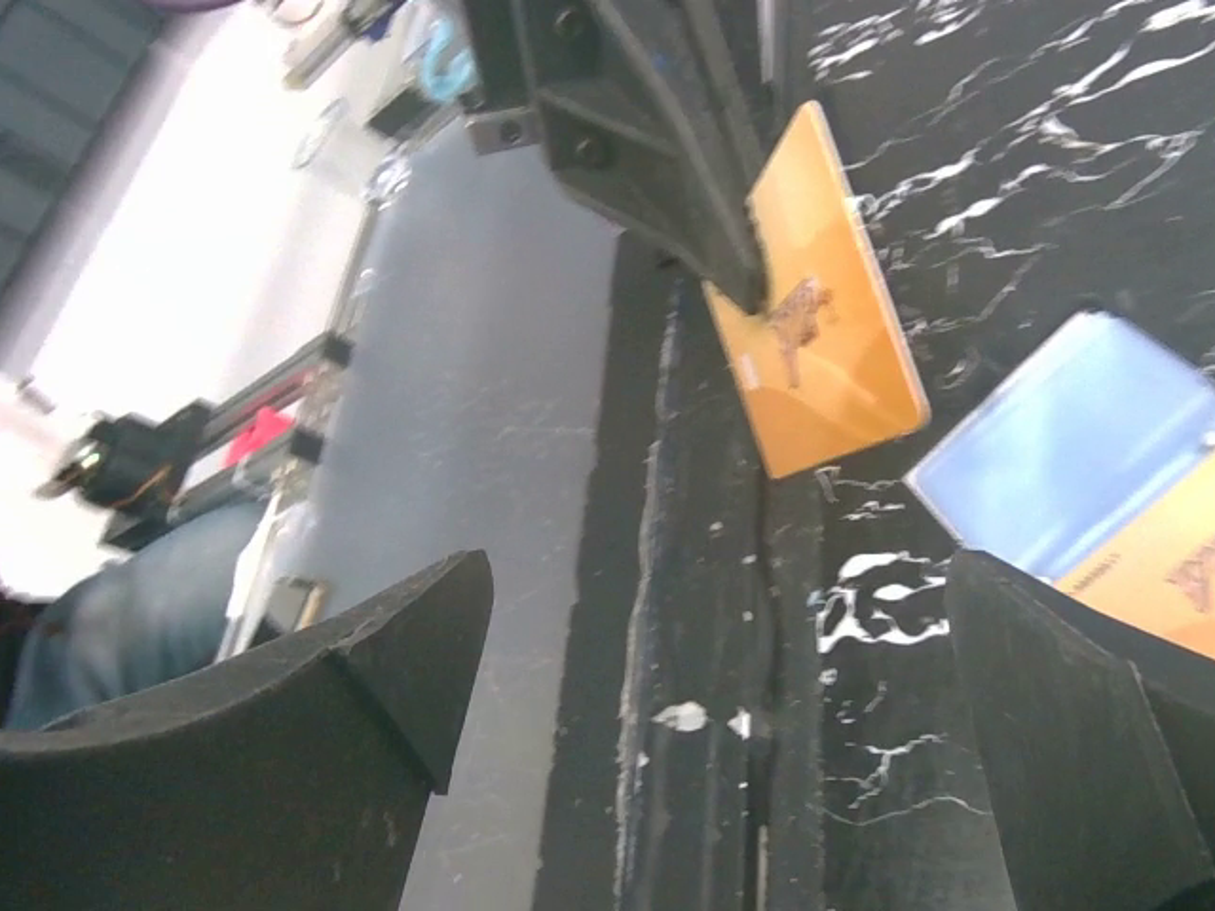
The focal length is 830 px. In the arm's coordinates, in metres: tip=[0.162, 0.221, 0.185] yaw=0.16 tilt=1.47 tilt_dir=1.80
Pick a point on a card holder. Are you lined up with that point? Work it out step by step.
Card holder: at (1103, 475)
Going straight down, the gripper lands at: (1039, 751)
Offset right in the picture ≈ 0.045 m
Offset up in the picture ≈ 0.084 m
Picture right, in the arm's axes = (cos(yaw), sin(yaw)) = (cos(0.16), sin(0.16)) = (0.987, 0.159)
Picture up, in the arm's axes = (-sin(yaw), cos(yaw)) = (-0.159, 0.987)
Move = offset right · picture right + offset up · picture up = 0.045 · (0.987, 0.159) + 0.084 · (-0.159, 0.987) = (0.031, 0.090) m
New position = tip + move = (0.162, 0.221) + (0.031, 0.090) = (0.193, 0.311) m
Distance to move = √(0.031² + 0.090²) = 0.095 m
Lined up (within 0.02 m)? 0.095 ≥ 0.02, so no
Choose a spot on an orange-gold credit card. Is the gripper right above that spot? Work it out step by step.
Orange-gold credit card: at (824, 371)
Going straight down, the gripper lands at: (1039, 751)
Offset right in the picture ≈ 0.025 m (measured parallel to the ground, though from here the point appears left of the landing spot)
Offset up in the picture ≈ 0.032 m
Picture right, in the arm's axes = (cos(yaw), sin(yaw)) = (cos(0.16), sin(0.16)) = (0.987, 0.159)
Picture up, in the arm's axes = (-sin(yaw), cos(yaw)) = (-0.159, 0.987)
Move = offset right · picture right + offset up · picture up = 0.025 · (0.987, 0.159) + 0.032 · (-0.159, 0.987) = (0.020, 0.036) m
New position = tip + move = (0.162, 0.221) + (0.020, 0.036) = (0.182, 0.257) m
Distance to move = √(0.020² + 0.036²) = 0.041 m
Lined up (within 0.02 m)? 0.041 ≥ 0.02, so no
